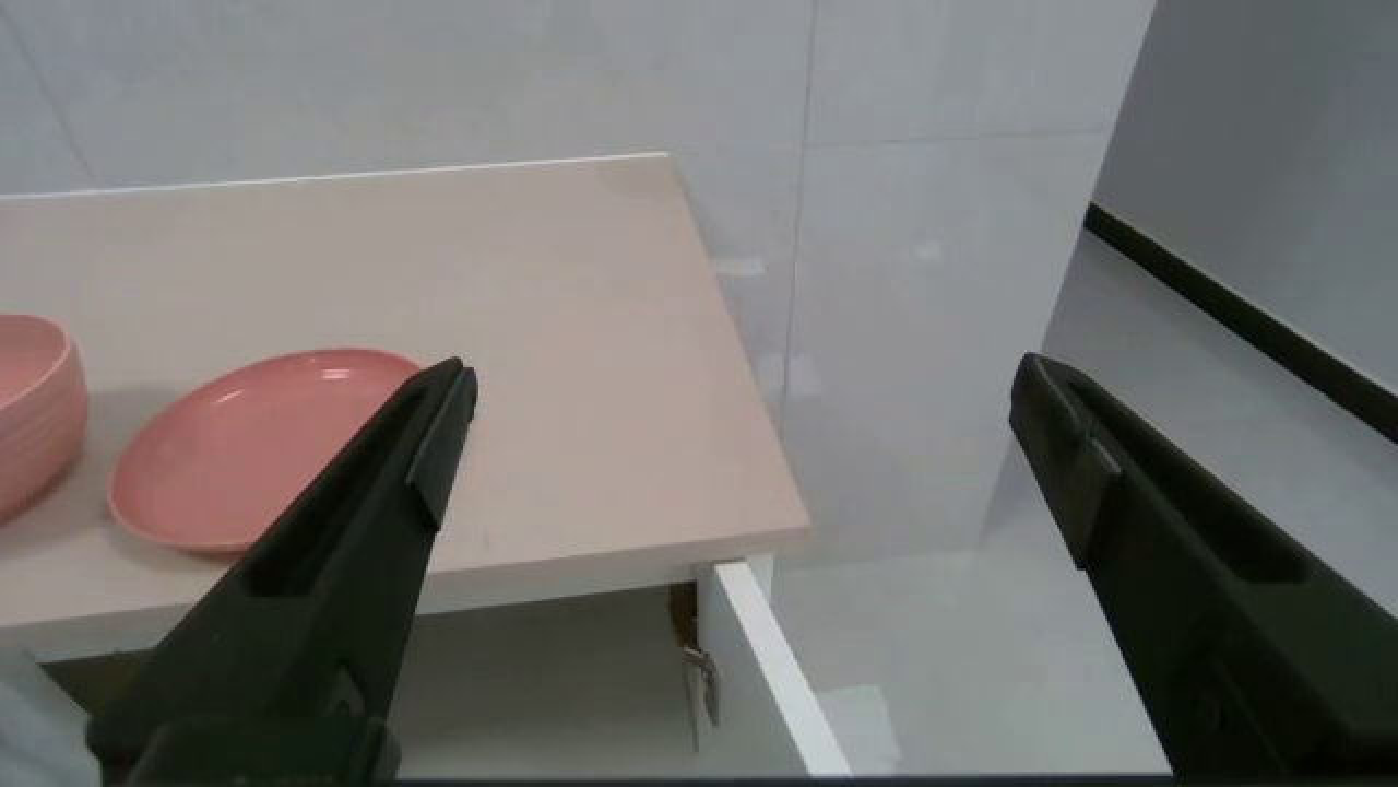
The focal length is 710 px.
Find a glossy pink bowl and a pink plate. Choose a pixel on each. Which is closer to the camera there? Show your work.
Glossy pink bowl: pixel (40, 440), depth ≈ 36.4 cm
Pink plate: pixel (234, 447), depth ≈ 42.3 cm
Compare the depths: 36.4 < 42.3
Answer: glossy pink bowl
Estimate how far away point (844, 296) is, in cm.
101.4
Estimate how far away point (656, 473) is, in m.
0.396
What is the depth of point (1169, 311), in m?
1.699
